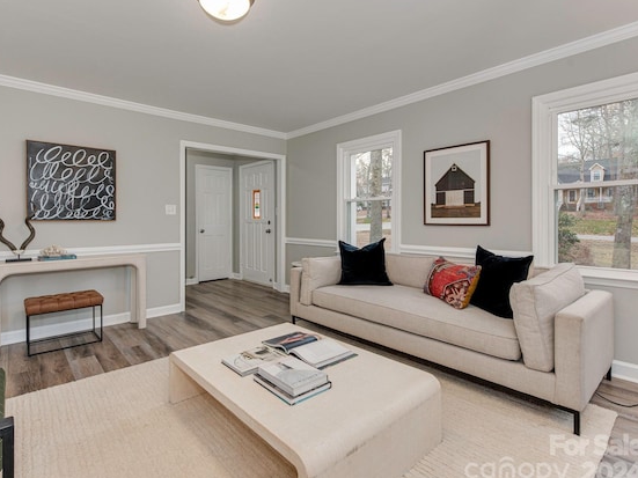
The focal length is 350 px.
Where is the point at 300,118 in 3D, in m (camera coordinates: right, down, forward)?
(-0.25, -1.57, 4.46)

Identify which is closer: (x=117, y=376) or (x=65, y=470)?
(x=65, y=470)

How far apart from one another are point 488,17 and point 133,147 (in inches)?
140

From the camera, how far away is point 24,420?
194 cm

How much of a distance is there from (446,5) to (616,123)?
5.27 feet

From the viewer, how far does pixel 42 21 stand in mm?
2128

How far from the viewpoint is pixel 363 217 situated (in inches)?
174

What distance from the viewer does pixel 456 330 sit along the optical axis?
2380 millimetres

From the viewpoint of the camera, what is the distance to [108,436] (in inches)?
72.1

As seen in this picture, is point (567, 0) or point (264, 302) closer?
point (567, 0)

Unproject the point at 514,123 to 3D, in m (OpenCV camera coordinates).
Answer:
(1.66, -1.00, 3.04)

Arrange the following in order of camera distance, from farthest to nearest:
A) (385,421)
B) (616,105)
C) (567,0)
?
(616,105) > (567,0) > (385,421)

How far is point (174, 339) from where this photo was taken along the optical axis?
10.8ft

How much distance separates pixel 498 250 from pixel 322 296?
1616 mm

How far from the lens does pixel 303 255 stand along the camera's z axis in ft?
16.5

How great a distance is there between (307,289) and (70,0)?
2.81 meters

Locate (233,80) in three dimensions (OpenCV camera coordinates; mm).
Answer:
(-808, -1487, 3152)

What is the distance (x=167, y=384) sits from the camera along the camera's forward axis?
7.90ft

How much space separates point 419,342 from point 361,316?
1.78 ft

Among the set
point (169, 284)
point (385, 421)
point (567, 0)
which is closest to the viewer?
point (385, 421)

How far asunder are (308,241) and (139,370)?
9.23 ft

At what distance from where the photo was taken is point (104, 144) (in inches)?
140

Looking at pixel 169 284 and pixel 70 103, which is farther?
pixel 169 284
